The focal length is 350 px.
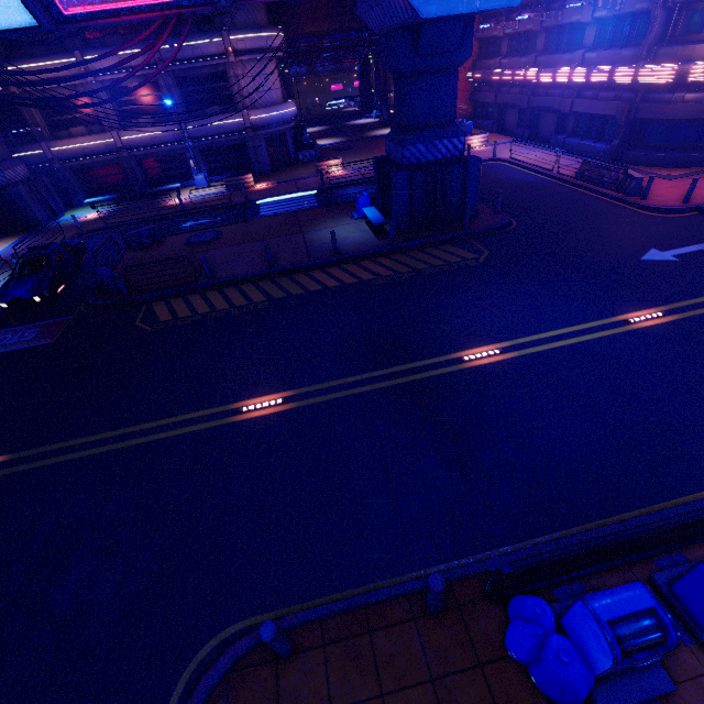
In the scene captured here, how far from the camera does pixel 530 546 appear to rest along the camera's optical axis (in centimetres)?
608

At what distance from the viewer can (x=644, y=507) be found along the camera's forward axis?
20.8ft

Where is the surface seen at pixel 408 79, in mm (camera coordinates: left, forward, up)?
(-2264, 14070, 10883)

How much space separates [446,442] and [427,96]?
562 inches

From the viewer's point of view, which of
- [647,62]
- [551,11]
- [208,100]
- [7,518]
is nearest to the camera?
[7,518]

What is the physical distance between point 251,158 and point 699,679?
115ft

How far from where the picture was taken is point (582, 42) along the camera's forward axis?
75.6 feet

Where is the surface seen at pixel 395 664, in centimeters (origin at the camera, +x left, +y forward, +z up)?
(-61, 495, -440)

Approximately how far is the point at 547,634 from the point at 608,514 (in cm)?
272

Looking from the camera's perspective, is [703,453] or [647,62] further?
[647,62]

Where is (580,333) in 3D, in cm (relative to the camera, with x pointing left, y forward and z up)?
(-660, 1017, 52)

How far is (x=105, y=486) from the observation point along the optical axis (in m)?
8.02

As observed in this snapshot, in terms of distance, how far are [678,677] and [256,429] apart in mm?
8165

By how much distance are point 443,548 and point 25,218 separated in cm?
3404

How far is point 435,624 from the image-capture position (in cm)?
525

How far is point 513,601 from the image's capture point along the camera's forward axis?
5.14 metres

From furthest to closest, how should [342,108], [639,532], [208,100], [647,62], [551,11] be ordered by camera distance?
[342,108], [208,100], [551,11], [647,62], [639,532]

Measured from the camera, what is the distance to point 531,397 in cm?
858

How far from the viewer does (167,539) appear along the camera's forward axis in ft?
22.7

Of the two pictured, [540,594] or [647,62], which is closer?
[540,594]

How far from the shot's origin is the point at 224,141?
95.0 ft

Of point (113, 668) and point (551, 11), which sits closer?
point (113, 668)

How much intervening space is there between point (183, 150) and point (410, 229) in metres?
22.8
